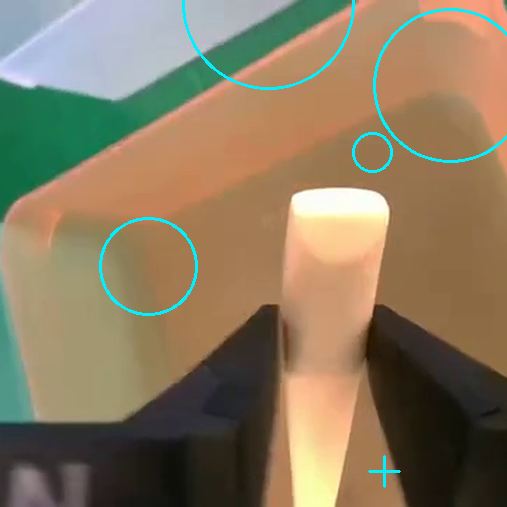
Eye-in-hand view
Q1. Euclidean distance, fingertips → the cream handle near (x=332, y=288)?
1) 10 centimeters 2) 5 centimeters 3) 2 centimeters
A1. 3

